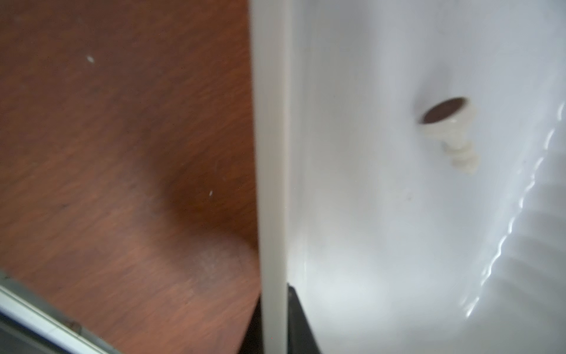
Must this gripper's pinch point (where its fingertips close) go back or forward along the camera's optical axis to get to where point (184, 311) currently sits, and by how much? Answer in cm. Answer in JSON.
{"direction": "forward", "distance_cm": 2.0}

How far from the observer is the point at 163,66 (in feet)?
0.25

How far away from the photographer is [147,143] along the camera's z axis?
0.08 metres

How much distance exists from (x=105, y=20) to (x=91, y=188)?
5.8cm

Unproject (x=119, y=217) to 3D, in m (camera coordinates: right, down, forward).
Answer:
(-0.070, 0.014, 0.088)

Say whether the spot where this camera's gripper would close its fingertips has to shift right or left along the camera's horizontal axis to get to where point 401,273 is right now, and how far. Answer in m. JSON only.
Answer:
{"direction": "right", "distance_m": 0.086}

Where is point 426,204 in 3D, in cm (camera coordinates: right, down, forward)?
(8.9, 1.1, 11.8)

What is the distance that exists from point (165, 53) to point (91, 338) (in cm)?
13.5

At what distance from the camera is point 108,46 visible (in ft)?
0.23

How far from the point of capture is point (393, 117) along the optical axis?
3.68 inches

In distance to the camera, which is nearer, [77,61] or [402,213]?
[77,61]

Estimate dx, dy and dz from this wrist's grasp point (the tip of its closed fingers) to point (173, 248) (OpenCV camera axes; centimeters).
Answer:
(-5.2, -2.1, 0.6)

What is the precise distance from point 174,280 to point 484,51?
0.18 m

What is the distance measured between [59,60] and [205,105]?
47mm

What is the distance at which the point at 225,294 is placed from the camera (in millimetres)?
119

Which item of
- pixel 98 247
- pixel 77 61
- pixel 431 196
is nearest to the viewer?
pixel 77 61

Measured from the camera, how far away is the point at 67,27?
0.213 feet

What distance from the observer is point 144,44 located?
0.236ft

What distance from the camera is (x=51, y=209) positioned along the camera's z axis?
0.260 ft

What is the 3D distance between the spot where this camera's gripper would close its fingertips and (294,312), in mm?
22

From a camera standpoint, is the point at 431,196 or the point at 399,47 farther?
the point at 431,196

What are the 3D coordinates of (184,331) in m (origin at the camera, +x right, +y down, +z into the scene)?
(-0.056, 0.081, 0.118)

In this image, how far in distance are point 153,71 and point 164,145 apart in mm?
26

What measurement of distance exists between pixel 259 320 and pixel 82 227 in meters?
0.08

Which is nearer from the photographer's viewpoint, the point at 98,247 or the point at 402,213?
the point at 98,247

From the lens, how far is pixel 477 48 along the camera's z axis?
9.0 centimetres

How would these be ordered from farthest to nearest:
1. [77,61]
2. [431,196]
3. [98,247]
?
1. [431,196]
2. [98,247]
3. [77,61]
